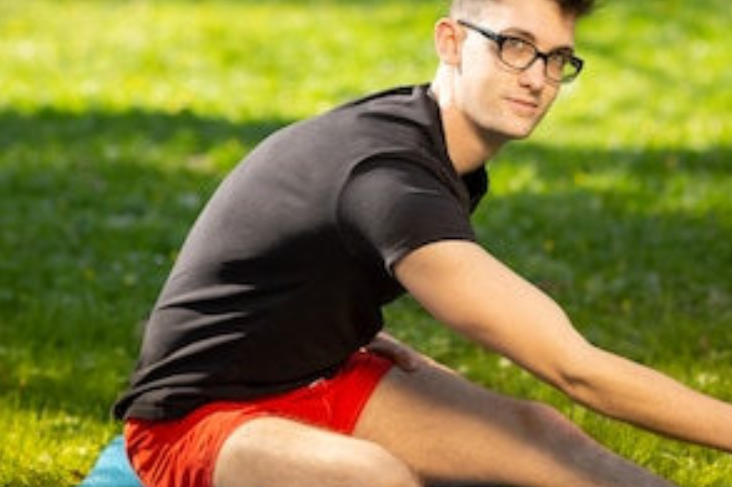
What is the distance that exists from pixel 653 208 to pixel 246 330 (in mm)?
4859

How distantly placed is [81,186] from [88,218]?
27.0 inches

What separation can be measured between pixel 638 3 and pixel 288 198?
517 inches

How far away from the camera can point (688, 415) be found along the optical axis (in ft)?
15.5

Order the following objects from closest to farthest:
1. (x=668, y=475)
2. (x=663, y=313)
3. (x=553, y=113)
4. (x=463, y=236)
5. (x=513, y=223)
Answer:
1. (x=463, y=236)
2. (x=668, y=475)
3. (x=663, y=313)
4. (x=513, y=223)
5. (x=553, y=113)

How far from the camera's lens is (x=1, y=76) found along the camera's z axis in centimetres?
1325

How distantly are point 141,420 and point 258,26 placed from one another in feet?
36.7

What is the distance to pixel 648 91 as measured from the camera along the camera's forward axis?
13.0m

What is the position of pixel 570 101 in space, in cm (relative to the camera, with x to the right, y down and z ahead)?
(147, -102, 1269)

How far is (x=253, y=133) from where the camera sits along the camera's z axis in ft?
36.7

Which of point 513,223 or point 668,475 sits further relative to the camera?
point 513,223

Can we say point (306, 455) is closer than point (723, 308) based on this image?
Yes

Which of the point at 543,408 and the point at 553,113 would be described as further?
the point at 553,113

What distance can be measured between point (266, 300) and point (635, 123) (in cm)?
715

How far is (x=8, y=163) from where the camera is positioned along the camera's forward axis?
34.0 feet

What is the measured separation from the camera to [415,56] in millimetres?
14616

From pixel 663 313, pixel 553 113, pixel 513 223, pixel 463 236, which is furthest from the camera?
pixel 553 113

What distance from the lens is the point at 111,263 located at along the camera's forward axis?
852 cm

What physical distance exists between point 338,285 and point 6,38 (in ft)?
35.4

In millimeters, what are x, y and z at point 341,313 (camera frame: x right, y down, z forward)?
(-73, 204, 5170)

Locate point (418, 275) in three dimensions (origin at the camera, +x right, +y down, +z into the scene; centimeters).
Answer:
(14, 9, 471)

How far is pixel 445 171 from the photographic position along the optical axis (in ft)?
16.2

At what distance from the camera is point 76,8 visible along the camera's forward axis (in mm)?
17467
